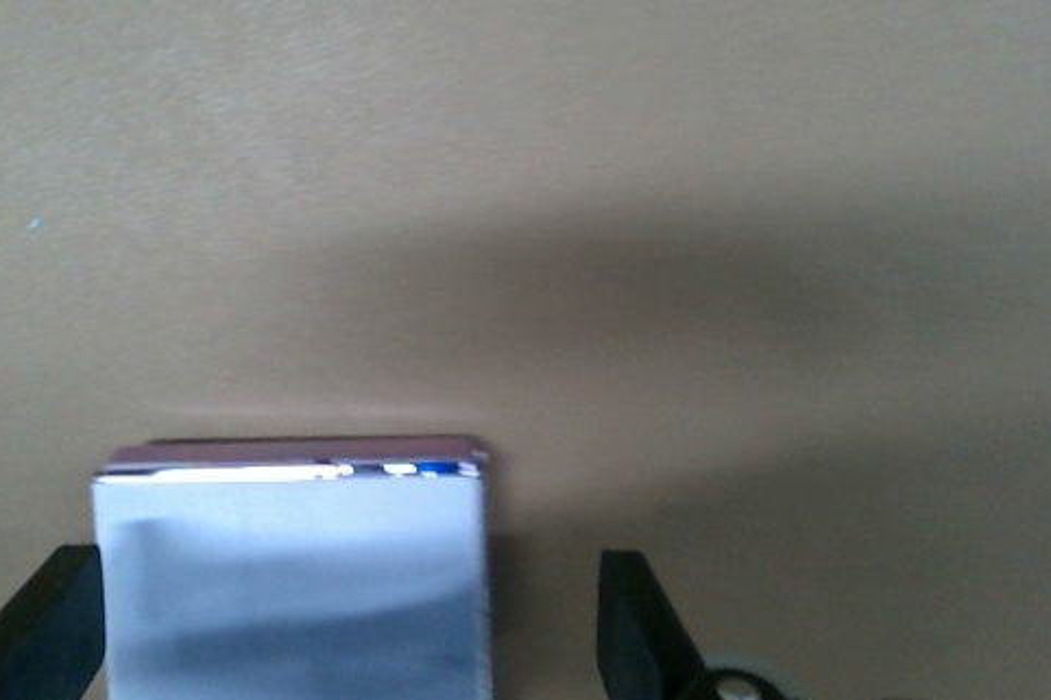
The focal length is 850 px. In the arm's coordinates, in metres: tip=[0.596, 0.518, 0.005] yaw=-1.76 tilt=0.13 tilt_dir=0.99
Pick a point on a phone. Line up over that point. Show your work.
Phone: pixel (295, 622)
Going straight down, the gripper lands at: (359, 572)
Error right in the image ≈ -0.010 m
Error up in the image ≈ -0.006 m
Image right, in the arm's axes = (cos(yaw), sin(yaw)) = (cos(-1.76), sin(-1.76)) = (-0.188, -0.982)
Image up, in the arm's axes = (-sin(yaw), cos(yaw)) = (0.982, -0.188)
Move = error right × image right + error up × image up = -0.010 × (-0.188, -0.982) + (-0.006) × (0.982, -0.188) = (-0.004, 0.011) m
Goal = tip + move = (0.596, 0.518) + (-0.004, 0.011) = (0.592, 0.529) m
Distance to move = √((-0.004)² + 0.011²) = 0.012 m
Lined up already (within 0.02 m)? 0.012 < 0.02, so yes
